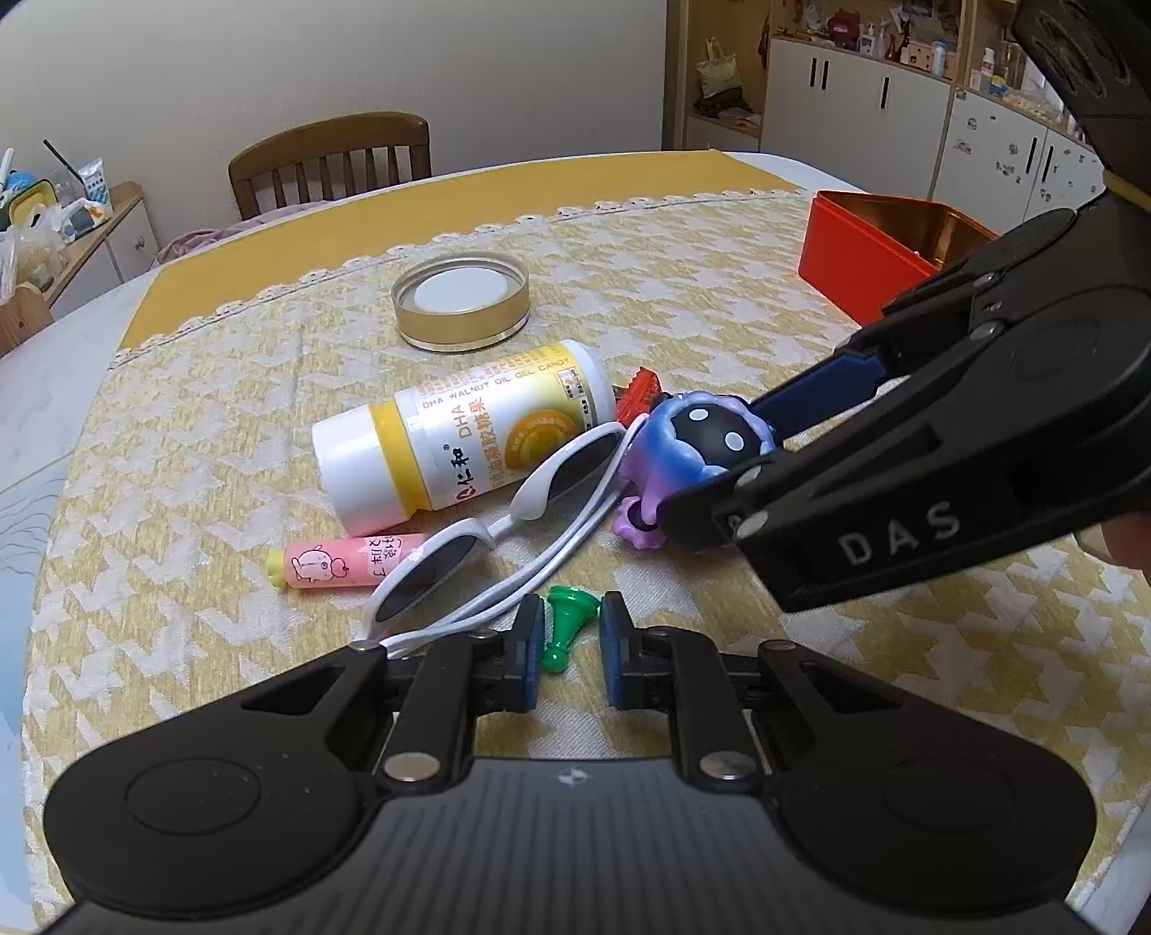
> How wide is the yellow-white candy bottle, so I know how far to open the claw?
~40 millimetres
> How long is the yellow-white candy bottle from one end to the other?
~104 millimetres
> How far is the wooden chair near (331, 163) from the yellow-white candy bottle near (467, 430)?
~1065 millimetres
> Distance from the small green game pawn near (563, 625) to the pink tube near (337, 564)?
~78 millimetres
